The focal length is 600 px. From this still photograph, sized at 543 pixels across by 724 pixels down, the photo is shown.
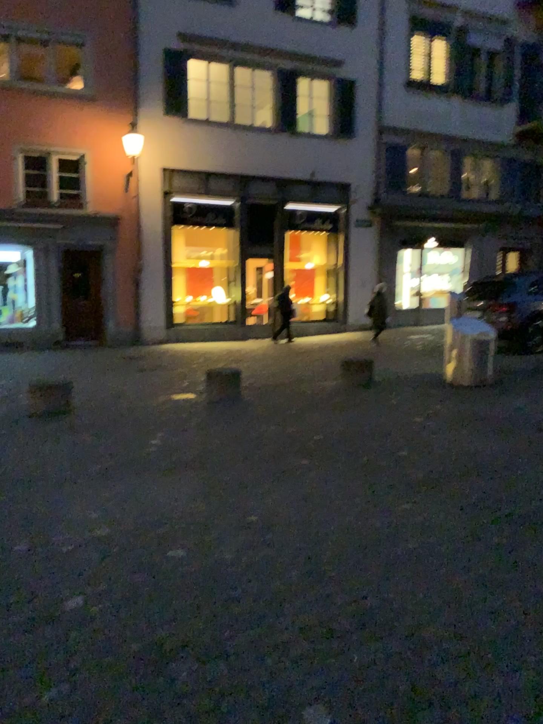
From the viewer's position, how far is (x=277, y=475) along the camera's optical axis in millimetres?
4477

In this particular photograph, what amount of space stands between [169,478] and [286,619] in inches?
86.4

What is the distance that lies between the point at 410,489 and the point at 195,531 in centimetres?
155

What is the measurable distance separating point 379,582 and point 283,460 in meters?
2.17

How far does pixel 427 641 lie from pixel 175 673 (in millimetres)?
933

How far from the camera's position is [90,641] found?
90.7 inches

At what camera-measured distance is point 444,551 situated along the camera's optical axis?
10.0 feet

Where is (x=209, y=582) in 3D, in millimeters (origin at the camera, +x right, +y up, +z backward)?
(-282, -1056, -2768)

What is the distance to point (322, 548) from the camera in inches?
123

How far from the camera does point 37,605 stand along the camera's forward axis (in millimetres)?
2598

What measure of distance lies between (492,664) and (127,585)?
1.58 meters

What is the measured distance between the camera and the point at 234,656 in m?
2.18

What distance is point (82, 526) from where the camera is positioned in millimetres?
3531

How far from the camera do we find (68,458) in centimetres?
498

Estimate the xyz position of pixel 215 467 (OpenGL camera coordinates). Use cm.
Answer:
(-44, -89, -473)

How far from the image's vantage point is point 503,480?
4.16 m

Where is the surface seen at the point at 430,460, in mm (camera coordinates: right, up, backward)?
(1267, -849, -4758)
